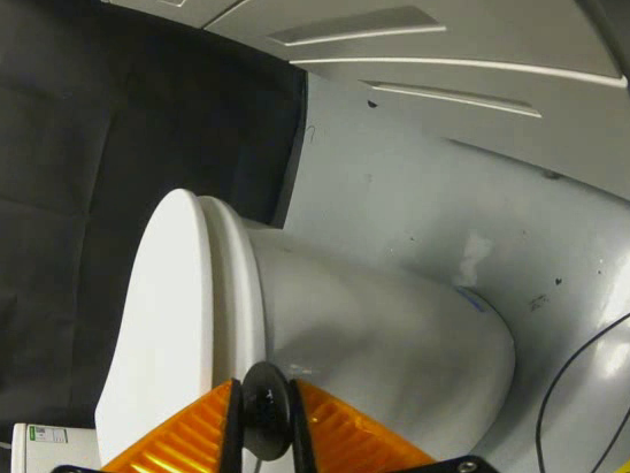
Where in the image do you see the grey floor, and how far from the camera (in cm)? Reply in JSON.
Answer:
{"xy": [555, 234], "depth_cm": 46.5}

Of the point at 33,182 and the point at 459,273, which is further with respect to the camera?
the point at 33,182

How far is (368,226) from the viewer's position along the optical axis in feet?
2.505

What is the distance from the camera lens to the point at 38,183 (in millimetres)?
723

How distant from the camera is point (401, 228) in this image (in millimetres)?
699

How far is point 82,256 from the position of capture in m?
0.809

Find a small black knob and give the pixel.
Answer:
(266, 407)

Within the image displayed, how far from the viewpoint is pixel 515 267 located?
1.678 ft

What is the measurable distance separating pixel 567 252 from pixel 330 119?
0.680m

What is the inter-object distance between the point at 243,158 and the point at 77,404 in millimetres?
959

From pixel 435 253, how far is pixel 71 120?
873 millimetres

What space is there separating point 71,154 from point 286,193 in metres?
0.588

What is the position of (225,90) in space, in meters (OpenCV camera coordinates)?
(-0.233, -0.455, 0.931)

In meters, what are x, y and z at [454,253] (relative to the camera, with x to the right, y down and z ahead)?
(0.234, 0.034, 0.601)

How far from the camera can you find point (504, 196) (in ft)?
1.779

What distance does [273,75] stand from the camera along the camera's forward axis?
1.008 meters

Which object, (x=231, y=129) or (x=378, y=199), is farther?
(x=231, y=129)

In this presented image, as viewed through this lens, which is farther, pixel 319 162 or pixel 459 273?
pixel 319 162

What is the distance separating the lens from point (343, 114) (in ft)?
2.901
